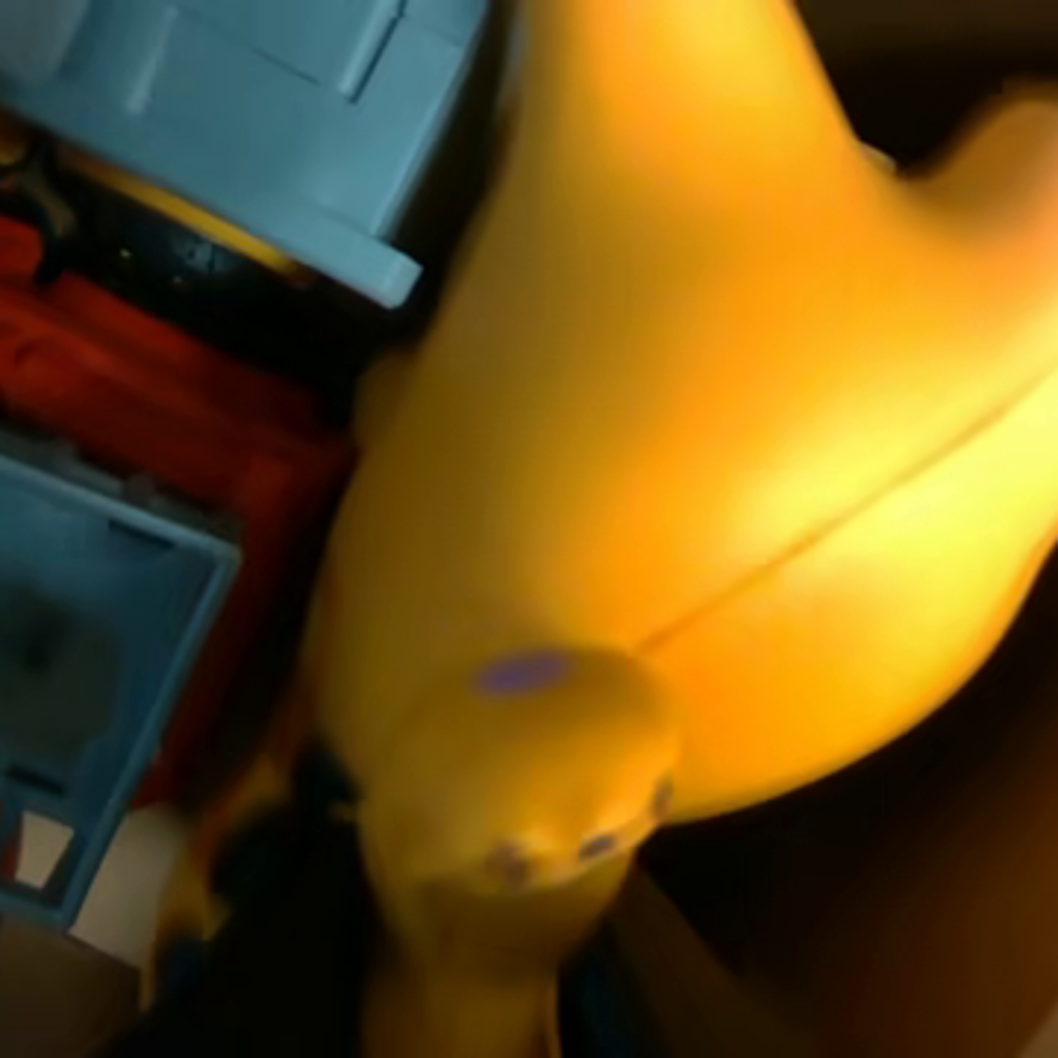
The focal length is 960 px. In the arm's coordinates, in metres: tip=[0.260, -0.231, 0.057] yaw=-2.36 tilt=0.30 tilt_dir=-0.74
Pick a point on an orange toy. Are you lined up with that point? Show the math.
Orange toy: at (794, 371)
Where the gripper would land: (436, 867)
Offset right in the picture ≈ 0.027 m
Offset up in the picture ≈ 0.050 m
Picture right, in the arm's axes = (cos(yaw), sin(yaw)) = (cos(-2.36), sin(-2.36)) = (-0.710, -0.704)
Picture up, in the arm's axes = (-sin(yaw), cos(yaw)) = (0.704, -0.710)
Move = offset right * picture right + offset up * picture up = 0.027 * (-0.710, -0.704) + 0.050 * (0.704, -0.710) = (0.016, -0.055) m
Goal = tip + move = (0.260, -0.231) + (0.016, -0.055) = (0.276, -0.286) m
Distance to move = sqrt(0.016^2 + (-0.055)^2) = 0.057 m
Lined up (within 0.02 m)? 0.057 >= 0.02, so no
